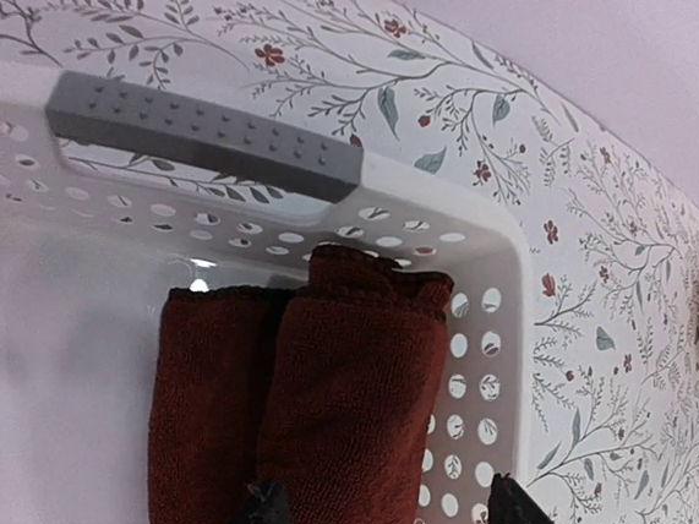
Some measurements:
For the white basket near column 124, row 229 to get to the dark rust-red towel near column 362, row 342, it must be dragged across the image to the right.
The vertical direction in the picture that takes the white basket near column 124, row 229 to the dark rust-red towel near column 362, row 342 is down.
